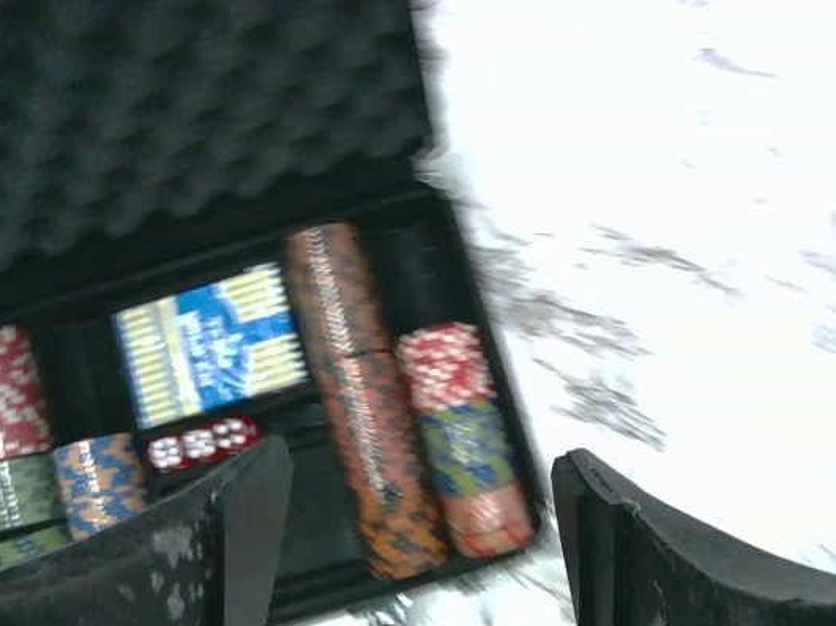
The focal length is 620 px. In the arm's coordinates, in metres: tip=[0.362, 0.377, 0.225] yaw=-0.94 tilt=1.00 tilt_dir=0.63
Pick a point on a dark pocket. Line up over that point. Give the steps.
Dark pocket: at (320, 538)
Going straight down, the gripper lands at: (443, 465)
Gap right in the picture ≈ -0.069 m
Gap up in the picture ≈ -0.038 m
Picture right, in the arm's axes = (cos(yaw), sin(yaw)) = (cos(-0.94), sin(-0.94)) = (0.590, -0.808)
Picture up, in the arm's axes = (-sin(yaw), cos(yaw)) = (0.808, 0.590)
Move = gap right × picture right + gap up × picture up = -0.069 × (0.590, -0.808) + (-0.038) × (0.808, 0.590) = (-0.071, 0.033) m
Target = tip + move = (0.362, 0.377) + (-0.071, 0.033) = (0.291, 0.410) m
Length of the move = √((-0.071)² + 0.033²) = 0.078 m
Lined up before the move (within 0.02 m)? 0.078 ≥ 0.02, so no
